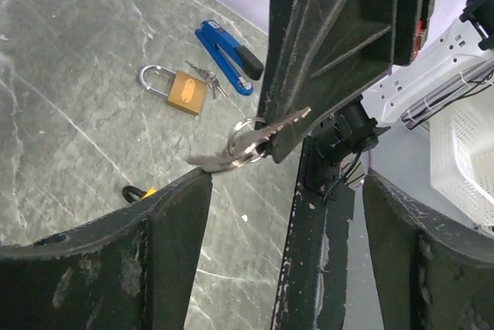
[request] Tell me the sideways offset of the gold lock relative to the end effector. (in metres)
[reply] 0.173 left
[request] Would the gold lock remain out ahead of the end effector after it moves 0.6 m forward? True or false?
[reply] False
